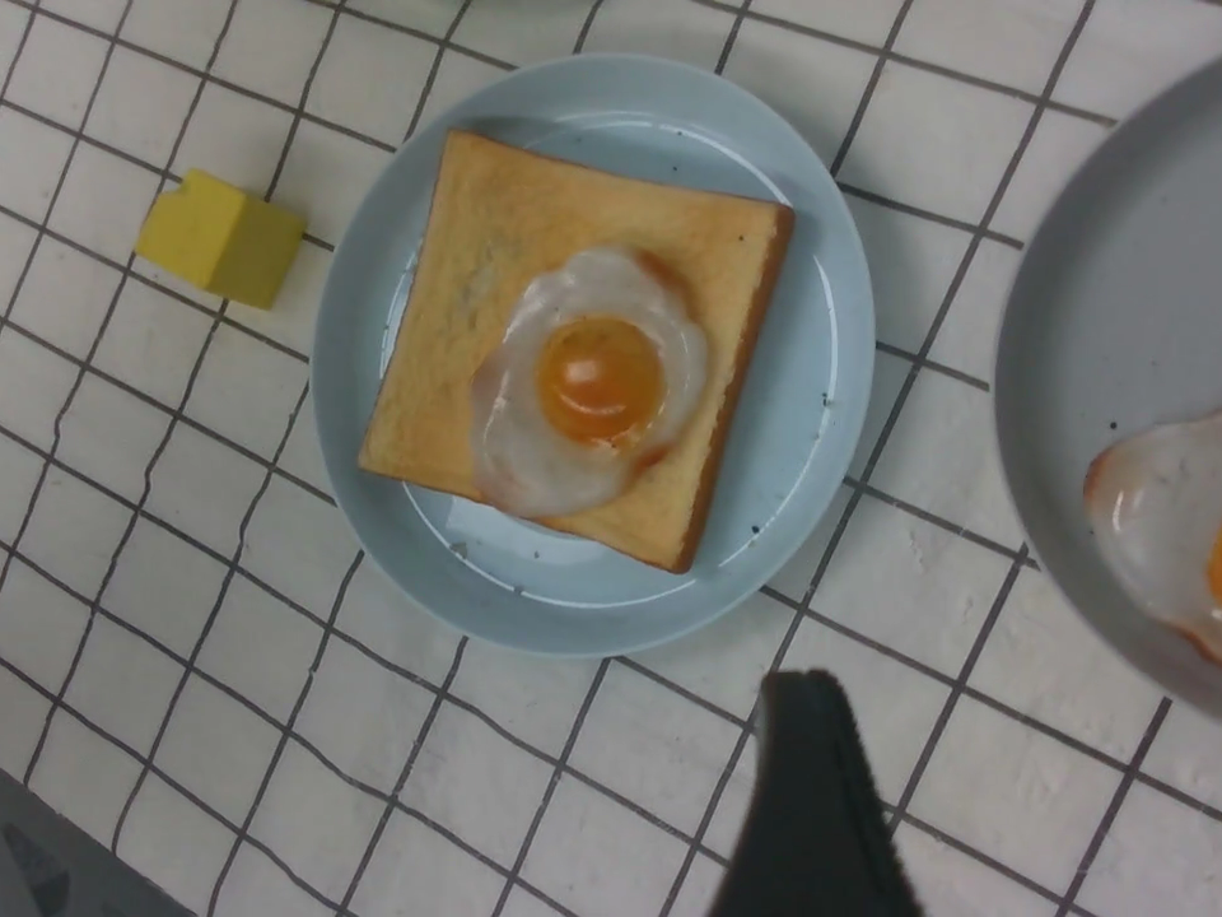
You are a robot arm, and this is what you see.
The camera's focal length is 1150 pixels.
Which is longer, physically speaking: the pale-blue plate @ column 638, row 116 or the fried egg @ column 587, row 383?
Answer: pale-blue plate
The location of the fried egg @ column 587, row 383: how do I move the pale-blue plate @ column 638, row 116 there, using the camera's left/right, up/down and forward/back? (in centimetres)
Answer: left 1.6, down 8.8 and back 2.8
